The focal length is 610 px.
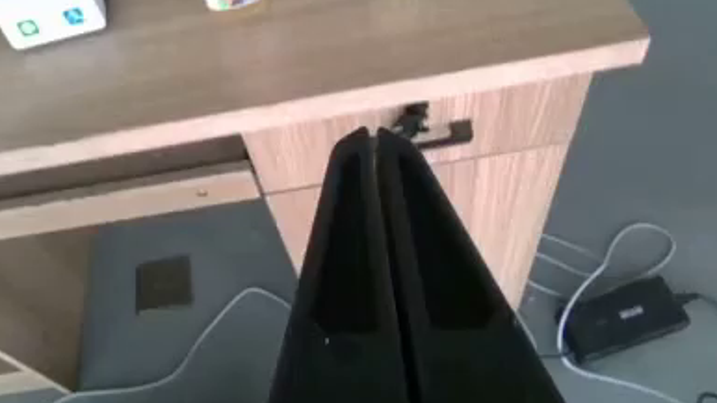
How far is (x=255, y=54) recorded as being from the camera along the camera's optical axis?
1.730 ft

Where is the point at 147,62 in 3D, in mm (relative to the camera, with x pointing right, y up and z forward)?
(-195, 129, 536)

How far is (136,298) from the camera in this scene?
1.190 m

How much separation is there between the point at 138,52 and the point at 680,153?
1212mm

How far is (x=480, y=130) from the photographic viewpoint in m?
0.577

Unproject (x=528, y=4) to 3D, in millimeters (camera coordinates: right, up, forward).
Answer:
(147, 172, 525)

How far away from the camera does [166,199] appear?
0.604 metres

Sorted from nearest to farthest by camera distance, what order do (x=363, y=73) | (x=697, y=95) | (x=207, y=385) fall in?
(x=363, y=73) → (x=207, y=385) → (x=697, y=95)

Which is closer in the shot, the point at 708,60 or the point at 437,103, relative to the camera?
the point at 437,103

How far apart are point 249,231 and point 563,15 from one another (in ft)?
2.854

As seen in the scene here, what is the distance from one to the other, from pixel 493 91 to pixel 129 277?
944mm

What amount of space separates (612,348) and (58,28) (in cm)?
99.9

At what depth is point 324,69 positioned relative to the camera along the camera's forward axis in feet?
1.670

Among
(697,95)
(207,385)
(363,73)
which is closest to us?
(363,73)

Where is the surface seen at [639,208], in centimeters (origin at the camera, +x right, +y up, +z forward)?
(58.0, -1.4, 127.9)

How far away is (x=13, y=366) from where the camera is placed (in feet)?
3.332

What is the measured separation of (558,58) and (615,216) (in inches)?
34.33

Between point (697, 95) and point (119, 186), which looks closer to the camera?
point (119, 186)

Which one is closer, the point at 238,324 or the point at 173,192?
the point at 173,192

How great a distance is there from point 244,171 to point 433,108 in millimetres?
192

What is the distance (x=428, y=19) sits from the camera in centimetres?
52.8

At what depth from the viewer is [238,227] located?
4.134 ft

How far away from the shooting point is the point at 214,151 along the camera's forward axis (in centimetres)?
58.9
